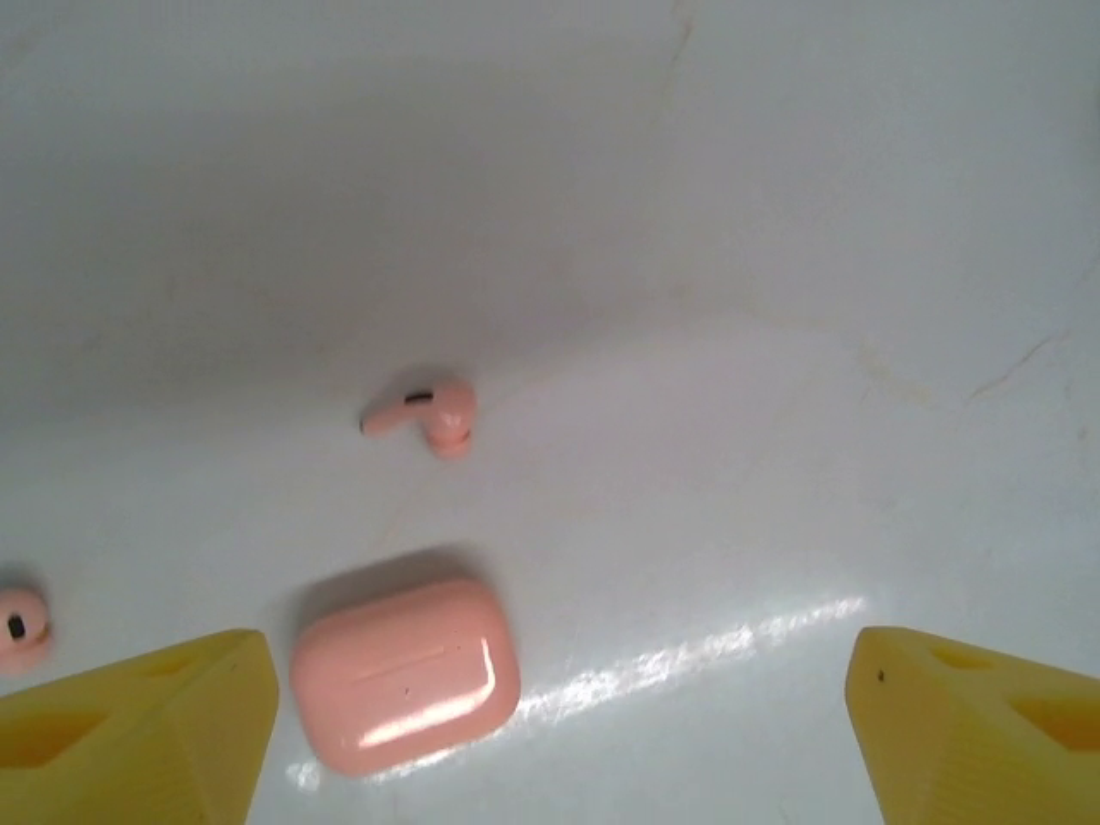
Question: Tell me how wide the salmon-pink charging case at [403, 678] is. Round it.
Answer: approximately 2 inches

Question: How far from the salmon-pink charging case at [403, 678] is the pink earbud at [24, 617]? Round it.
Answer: approximately 4 inches

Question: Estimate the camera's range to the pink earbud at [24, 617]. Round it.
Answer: approximately 7 inches

